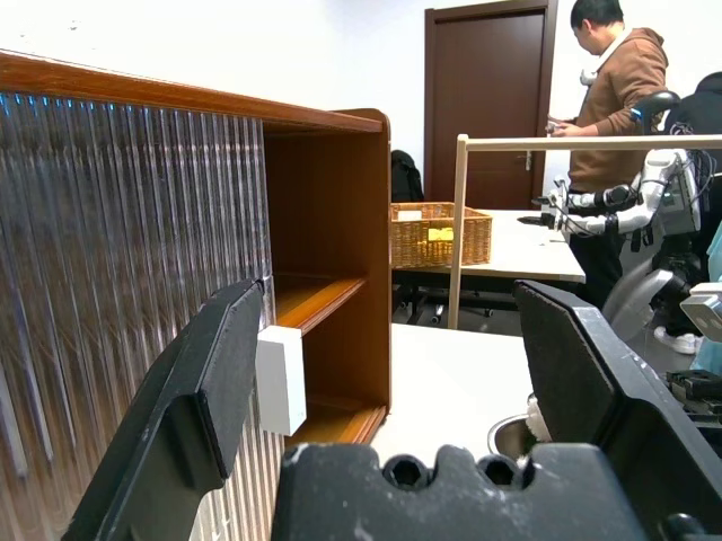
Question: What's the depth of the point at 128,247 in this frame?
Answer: 19.8 cm

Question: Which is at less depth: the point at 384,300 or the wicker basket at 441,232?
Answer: the point at 384,300

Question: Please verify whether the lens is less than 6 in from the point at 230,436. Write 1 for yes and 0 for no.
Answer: 1

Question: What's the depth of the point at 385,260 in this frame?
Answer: 51.3 cm

